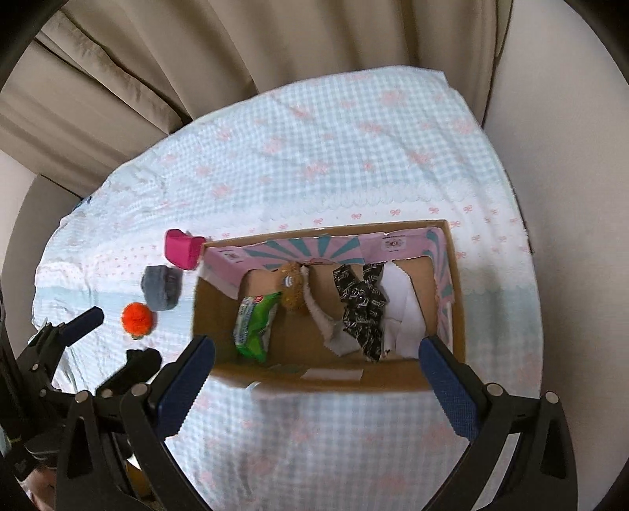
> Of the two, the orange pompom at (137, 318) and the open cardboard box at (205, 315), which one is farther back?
The farther one is the orange pompom.
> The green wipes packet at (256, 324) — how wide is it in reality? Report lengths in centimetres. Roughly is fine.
5 cm or so.
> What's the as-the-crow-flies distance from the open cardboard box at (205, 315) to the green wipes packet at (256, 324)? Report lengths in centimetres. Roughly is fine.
Estimated: 7 cm.
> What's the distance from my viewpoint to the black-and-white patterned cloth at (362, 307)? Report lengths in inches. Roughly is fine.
I'd estimate 11 in.
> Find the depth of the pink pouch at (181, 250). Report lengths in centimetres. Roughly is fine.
Approximately 37 cm.
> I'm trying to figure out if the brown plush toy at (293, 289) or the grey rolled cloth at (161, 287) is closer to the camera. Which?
The brown plush toy is nearer the lens.
